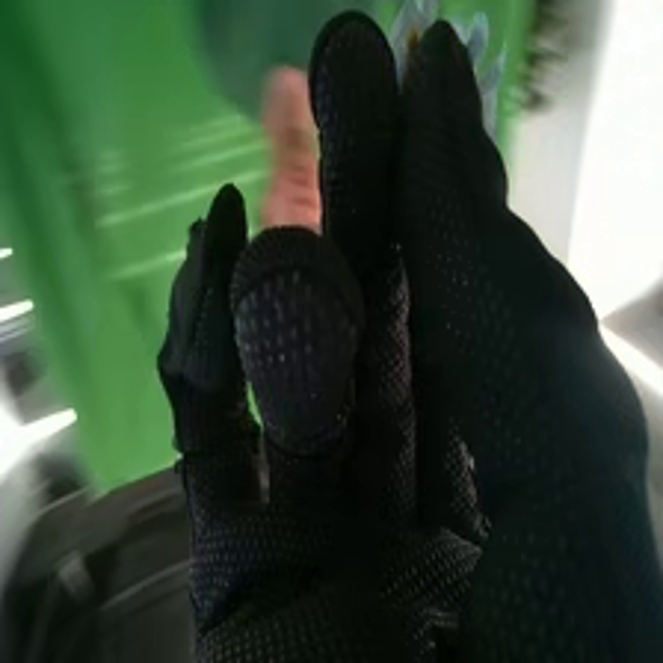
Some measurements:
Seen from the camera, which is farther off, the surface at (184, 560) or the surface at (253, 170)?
the surface at (184, 560)
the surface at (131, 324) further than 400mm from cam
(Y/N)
Y
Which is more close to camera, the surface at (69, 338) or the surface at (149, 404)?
the surface at (69, 338)
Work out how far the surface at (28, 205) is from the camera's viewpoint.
approximately 879mm
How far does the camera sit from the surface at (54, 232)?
approximately 917mm
